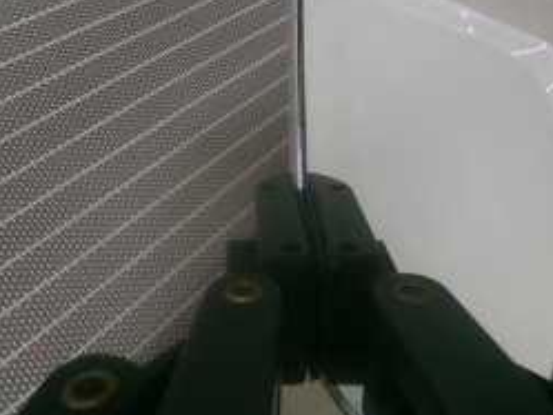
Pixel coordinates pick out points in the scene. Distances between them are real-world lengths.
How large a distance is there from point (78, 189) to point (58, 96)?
0.125 feet

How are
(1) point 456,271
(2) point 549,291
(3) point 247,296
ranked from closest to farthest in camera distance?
1. (3) point 247,296
2. (1) point 456,271
3. (2) point 549,291

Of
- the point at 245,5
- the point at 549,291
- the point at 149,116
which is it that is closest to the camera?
the point at 549,291

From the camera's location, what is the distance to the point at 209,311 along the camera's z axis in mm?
67

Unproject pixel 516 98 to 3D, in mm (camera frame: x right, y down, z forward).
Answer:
(91, -42, 185)

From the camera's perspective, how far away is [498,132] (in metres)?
0.176

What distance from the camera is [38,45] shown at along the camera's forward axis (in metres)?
0.181

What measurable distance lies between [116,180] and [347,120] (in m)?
0.093

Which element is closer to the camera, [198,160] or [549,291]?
[549,291]

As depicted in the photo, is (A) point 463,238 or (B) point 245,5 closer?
(A) point 463,238

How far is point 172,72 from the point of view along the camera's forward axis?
0.205 metres

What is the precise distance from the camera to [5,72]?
17.2cm

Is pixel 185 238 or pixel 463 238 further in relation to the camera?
pixel 185 238

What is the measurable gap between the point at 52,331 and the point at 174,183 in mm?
70

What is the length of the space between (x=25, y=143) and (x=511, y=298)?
0.176 m

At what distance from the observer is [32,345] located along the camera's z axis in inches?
6.14

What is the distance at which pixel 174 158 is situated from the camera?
0.196 metres

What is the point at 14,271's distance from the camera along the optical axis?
0.158 m

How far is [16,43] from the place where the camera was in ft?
0.580

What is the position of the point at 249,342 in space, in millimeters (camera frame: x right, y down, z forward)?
(-3, 17, 62)

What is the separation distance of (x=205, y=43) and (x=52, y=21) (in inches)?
2.58

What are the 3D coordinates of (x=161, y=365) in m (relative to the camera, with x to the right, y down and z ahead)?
(-0.016, 0.021, 0.065)
